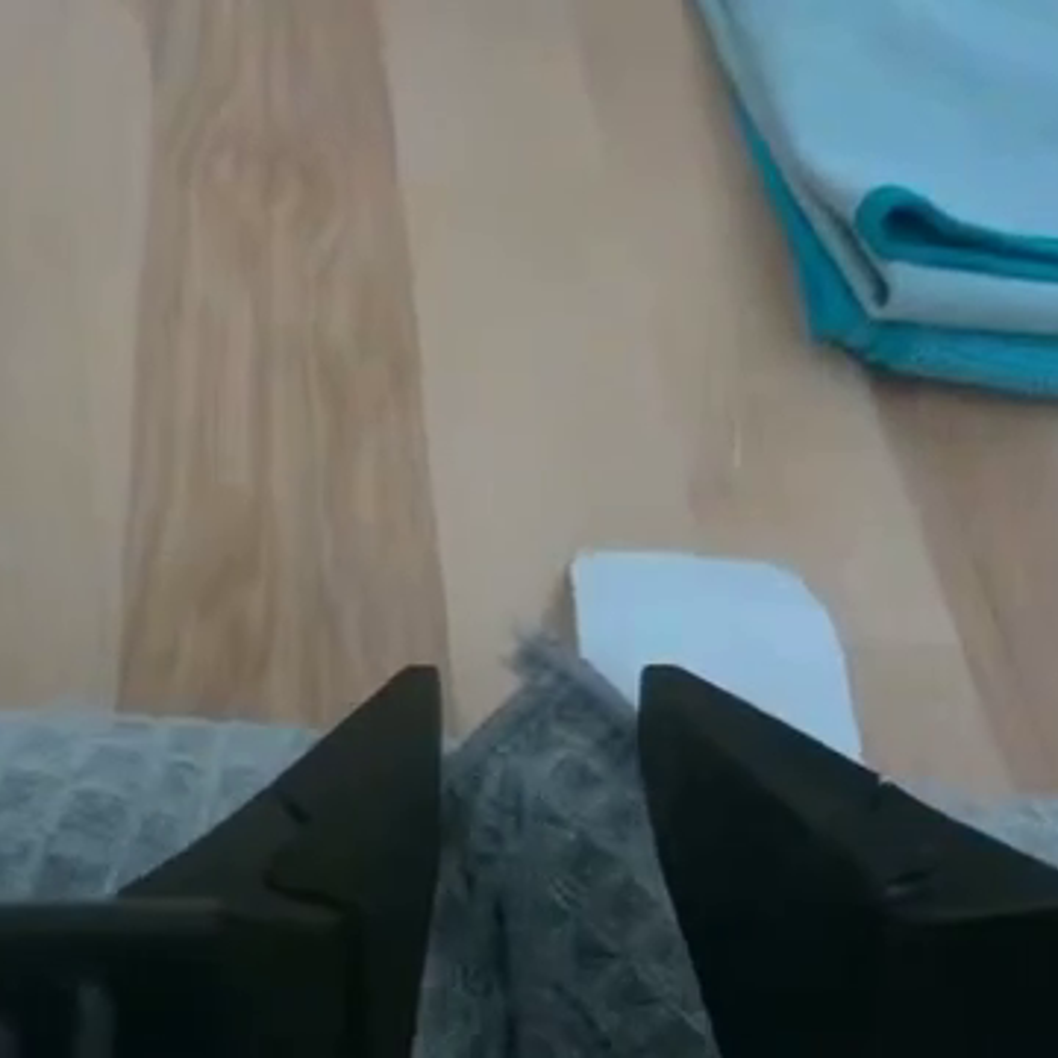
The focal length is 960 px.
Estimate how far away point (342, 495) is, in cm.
14.9
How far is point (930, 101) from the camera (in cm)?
19.9
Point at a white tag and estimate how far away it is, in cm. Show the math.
Pixel: (706, 639)
Endpoints: (571, 611), (847, 668)
Size in pixels = √((847 − 571)² + (668 − 611)²) = 282 px
True size ≈ 4.5 cm
Distance = focal length × true size ÷ size in pixels = 960 × 4.5 ÷ 282 = 15.3 cm
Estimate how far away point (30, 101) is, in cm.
17.5
